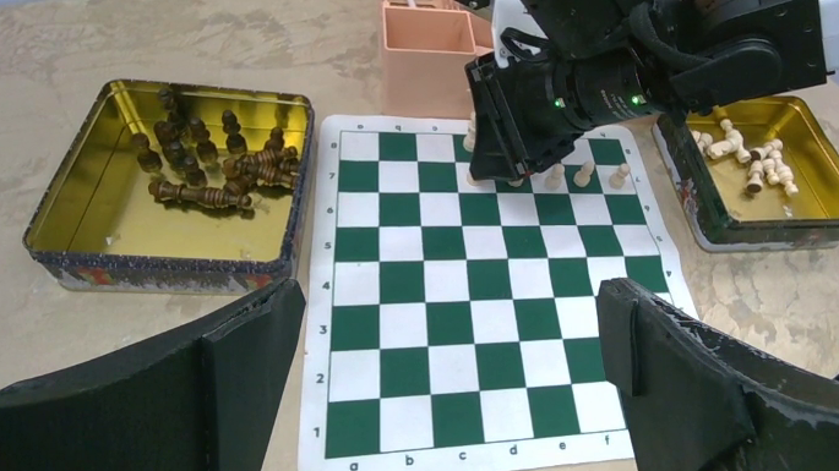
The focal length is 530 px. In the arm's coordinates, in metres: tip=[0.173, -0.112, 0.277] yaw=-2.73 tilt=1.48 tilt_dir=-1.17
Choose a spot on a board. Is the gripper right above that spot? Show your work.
Board: pixel (456, 388)
Where the gripper would land: (408, 467)
Error right in the picture ≈ 0.031 m
Error up in the picture ≈ 0.055 m
Picture right, in the arm's axes = (cos(yaw), sin(yaw)) = (cos(-2.73), sin(-2.73)) = (-0.916, -0.400)
Picture up, in the arm's axes = (-sin(yaw), cos(yaw)) = (0.400, -0.916)
Move = error right · picture right + error up · picture up = 0.031 · (-0.916, -0.400) + 0.055 · (0.400, -0.916) = (-0.006, -0.063) m
New position = tip + move = (0.173, -0.112) + (-0.006, -0.063) = (0.167, -0.175) m
Distance to move = √((-0.006)² + (-0.063)²) = 0.063 m
Lined up (within 0.02 m)? 0.063 ≥ 0.02, so no
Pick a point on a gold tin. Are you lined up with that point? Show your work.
Gold tin: pixel (118, 241)
Where the gripper would land: (408, 467)
Error right in the picture ≈ -0.243 m
Error up in the picture ≈ 0.151 m
Picture right, in the arm's axes = (cos(yaw), sin(yaw)) = (cos(-2.73), sin(-2.73)) = (-0.916, -0.400)
Picture up, in the arm's axes = (-sin(yaw), cos(yaw)) = (0.400, -0.916)
Move = error right · picture right + error up · picture up = -0.243 · (-0.916, -0.400) + 0.151 · (0.400, -0.916) = (0.283, -0.041) m
New position = tip + move = (0.173, -0.112) + (0.283, -0.041) = (0.456, -0.153) m
Distance to move = √(0.283² + (-0.041)²) = 0.286 m
Lined up (within 0.02 m)? 0.286 ≥ 0.02, so no
